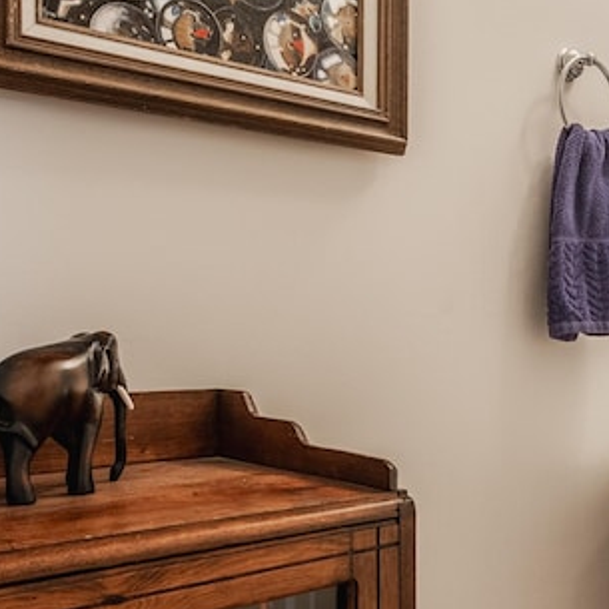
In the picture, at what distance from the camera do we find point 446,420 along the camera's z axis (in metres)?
1.35

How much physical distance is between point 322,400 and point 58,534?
575 mm

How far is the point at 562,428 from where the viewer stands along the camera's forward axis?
1502 mm

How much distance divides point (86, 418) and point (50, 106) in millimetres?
381

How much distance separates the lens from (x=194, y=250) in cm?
113

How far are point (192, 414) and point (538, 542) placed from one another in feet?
2.26

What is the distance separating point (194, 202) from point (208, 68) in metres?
0.15

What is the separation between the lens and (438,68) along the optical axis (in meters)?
1.36

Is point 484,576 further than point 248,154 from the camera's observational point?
Yes

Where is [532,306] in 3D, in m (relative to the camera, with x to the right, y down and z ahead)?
(0.37, 0.00, 1.46)

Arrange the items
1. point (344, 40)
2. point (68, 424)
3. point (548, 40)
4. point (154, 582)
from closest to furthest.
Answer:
1. point (154, 582)
2. point (68, 424)
3. point (344, 40)
4. point (548, 40)

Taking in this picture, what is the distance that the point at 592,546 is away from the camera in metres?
1.55

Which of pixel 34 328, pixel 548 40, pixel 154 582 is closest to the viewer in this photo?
pixel 154 582

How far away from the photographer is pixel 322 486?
0.86m

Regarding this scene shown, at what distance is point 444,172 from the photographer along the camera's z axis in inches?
53.6

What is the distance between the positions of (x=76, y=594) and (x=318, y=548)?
20cm

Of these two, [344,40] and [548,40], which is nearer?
[344,40]

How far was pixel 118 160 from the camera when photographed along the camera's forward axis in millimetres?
1085

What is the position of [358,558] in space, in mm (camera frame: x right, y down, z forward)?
(46, 216, 778)

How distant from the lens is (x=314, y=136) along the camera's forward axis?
1.20 metres

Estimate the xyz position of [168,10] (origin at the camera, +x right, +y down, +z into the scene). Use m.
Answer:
(-0.15, -0.33, 1.08)

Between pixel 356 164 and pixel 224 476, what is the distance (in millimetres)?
514
